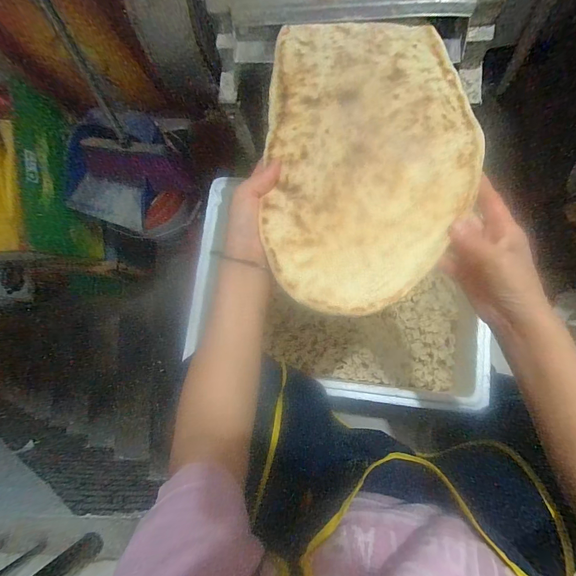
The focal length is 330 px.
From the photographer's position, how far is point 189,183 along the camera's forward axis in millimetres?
955

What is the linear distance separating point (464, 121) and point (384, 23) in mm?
168

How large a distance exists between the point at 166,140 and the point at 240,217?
66.3cm

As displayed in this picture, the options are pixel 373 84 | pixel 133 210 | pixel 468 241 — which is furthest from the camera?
pixel 133 210

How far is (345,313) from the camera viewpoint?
13.21 inches

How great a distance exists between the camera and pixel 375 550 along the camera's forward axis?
246mm

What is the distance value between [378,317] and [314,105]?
0.437 metres

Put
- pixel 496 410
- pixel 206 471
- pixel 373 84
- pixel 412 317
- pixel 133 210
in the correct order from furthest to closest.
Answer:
pixel 133 210, pixel 412 317, pixel 496 410, pixel 373 84, pixel 206 471

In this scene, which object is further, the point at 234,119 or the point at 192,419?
the point at 234,119

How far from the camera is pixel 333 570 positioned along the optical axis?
219 mm

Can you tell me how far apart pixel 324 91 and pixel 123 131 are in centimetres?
56.0

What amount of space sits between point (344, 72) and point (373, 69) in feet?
0.113

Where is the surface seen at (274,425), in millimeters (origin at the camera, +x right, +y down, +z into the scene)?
(-17, 179, 412)

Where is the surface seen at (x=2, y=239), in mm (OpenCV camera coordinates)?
(-797, -128, 955)

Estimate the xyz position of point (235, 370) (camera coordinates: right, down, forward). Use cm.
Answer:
(-5.8, 9.2, 35.7)

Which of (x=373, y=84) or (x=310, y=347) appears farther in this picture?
(x=310, y=347)

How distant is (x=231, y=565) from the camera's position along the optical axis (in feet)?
0.683

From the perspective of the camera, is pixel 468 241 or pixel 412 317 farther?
pixel 412 317

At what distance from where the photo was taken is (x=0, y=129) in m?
0.787

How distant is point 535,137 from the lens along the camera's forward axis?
0.739 metres

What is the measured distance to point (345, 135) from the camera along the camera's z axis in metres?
0.384

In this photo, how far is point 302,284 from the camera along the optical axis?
34.8 centimetres

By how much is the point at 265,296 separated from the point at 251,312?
0.025m
